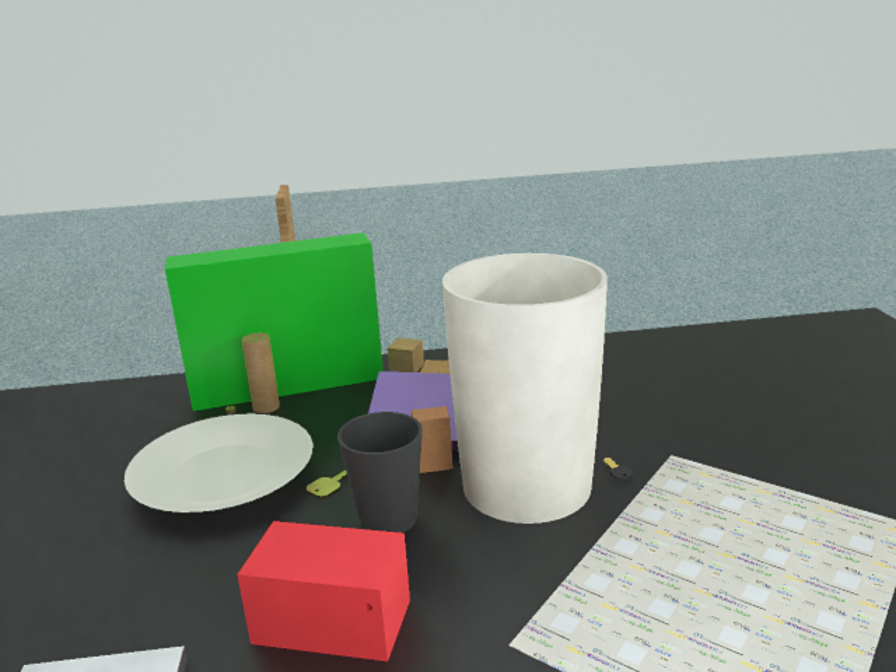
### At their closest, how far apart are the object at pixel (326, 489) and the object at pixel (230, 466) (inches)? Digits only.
0.6

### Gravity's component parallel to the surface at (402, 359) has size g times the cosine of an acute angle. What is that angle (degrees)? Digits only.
0

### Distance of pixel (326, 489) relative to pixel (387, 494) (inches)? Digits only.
4.3

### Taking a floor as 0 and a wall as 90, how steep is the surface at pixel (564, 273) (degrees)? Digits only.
89

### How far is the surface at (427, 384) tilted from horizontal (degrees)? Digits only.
24

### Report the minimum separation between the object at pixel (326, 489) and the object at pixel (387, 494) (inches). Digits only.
1.7

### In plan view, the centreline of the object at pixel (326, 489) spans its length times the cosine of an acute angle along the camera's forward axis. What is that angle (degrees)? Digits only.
41

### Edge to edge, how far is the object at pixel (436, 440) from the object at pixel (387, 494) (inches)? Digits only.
1.7

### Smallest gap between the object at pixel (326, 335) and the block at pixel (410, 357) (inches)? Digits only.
0.4

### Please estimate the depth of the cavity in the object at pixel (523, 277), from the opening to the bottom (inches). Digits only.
7.7

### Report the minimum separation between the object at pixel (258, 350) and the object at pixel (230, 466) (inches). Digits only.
1.5

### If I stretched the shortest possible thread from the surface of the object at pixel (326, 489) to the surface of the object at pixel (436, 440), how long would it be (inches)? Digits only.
2.2

